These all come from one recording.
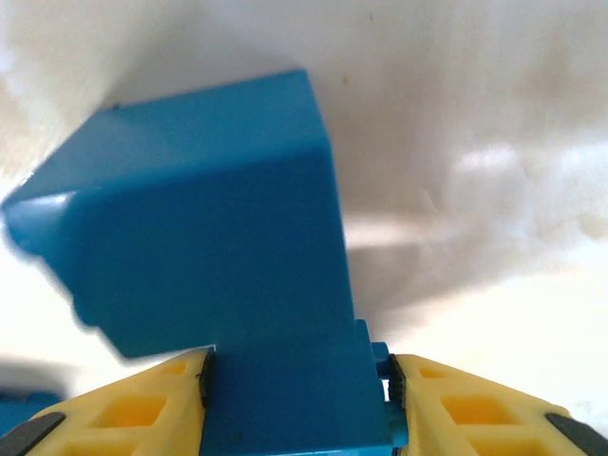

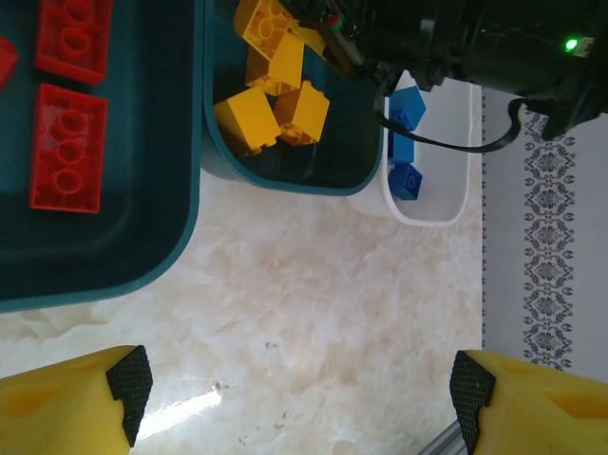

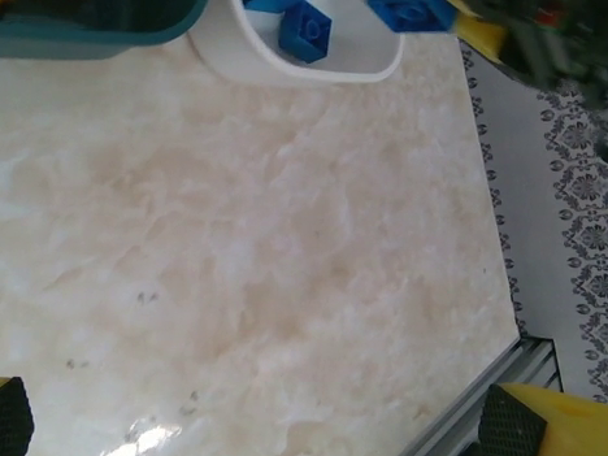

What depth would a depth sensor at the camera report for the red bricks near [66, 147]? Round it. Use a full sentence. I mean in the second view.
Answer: The red bricks near [66, 147] has a depth from the camera of 20 centimeters.
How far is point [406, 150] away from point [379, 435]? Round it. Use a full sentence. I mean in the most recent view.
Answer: The Euclidean distance from point [406, 150] to point [379, 435] measures 25 centimeters.
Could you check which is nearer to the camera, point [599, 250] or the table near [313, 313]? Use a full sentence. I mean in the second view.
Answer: Looking at point [599, 250] and the table near [313, 313], what sits nearer the lens is the table near [313, 313].
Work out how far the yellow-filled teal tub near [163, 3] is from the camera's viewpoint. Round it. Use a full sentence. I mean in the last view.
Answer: The estimated depth of the yellow-filled teal tub near [163, 3] from the camera is 28 centimeters.
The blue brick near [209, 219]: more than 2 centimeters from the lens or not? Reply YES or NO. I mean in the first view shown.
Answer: YES.
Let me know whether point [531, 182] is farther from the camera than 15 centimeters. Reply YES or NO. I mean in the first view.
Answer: NO.
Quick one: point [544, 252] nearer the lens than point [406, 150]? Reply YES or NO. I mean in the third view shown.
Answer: NO.
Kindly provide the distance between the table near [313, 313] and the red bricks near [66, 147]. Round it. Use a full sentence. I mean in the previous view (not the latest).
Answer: The straight-line distance between the table near [313, 313] and the red bricks near [66, 147] is 24 centimeters.
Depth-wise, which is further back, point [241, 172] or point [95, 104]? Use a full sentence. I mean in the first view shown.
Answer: Of point [241, 172] and point [95, 104], the one farther from the camera is point [95, 104].
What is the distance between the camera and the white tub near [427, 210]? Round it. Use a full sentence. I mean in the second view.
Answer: The estimated depth of the white tub near [427, 210] from the camera is 40 centimeters.
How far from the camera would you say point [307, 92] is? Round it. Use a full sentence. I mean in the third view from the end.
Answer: Point [307, 92] appears at a camera distance of 6 centimeters.
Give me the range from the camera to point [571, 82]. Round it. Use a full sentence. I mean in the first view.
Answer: Relative to the camera, point [571, 82] sits at a depth of 7 centimeters.
